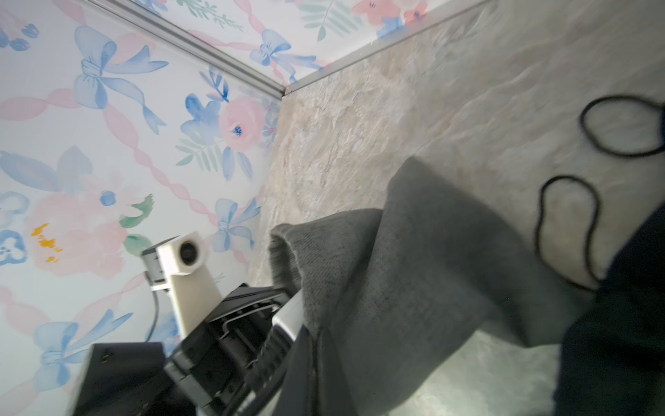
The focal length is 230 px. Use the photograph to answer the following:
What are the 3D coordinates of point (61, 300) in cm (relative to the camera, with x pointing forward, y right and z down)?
(49.8, -54.9, 18.4)

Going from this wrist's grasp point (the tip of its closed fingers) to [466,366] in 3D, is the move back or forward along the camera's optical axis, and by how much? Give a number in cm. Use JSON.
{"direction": "forward", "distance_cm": 12.4}

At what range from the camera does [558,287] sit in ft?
0.566

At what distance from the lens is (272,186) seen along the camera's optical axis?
0.598 metres

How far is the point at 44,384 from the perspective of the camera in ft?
1.655

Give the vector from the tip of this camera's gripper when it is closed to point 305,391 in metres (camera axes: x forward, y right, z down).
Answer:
(-0.031, -0.004, -0.004)

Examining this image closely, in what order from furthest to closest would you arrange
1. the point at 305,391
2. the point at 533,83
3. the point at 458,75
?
the point at 458,75
the point at 533,83
the point at 305,391

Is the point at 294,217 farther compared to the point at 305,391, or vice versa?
the point at 294,217

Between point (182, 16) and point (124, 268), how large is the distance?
542mm

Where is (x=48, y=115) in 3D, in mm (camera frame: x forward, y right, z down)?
(454, -524, -168)

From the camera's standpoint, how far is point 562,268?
0.596 feet

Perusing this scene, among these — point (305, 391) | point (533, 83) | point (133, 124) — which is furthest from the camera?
point (133, 124)

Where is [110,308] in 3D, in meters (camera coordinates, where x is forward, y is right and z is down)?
(0.552, -0.490, 0.221)

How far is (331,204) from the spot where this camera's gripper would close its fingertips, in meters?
0.317

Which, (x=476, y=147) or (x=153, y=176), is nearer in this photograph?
(x=476, y=147)

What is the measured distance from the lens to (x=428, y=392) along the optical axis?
241 mm

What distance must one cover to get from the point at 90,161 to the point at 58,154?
0.047 meters

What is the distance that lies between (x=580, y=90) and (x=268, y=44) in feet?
1.641

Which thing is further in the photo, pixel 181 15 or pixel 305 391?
pixel 181 15

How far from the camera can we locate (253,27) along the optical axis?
0.458 metres

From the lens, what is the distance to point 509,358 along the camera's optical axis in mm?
197

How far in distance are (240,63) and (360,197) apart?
1.600 ft

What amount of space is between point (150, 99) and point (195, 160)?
0.501ft

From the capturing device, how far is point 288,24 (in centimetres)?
42.0

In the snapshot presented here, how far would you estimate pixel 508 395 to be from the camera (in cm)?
19.4

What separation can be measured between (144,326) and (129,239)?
0.724 feet

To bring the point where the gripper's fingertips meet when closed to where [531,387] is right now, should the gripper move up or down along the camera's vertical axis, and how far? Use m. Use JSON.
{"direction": "down", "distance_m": 0.082}
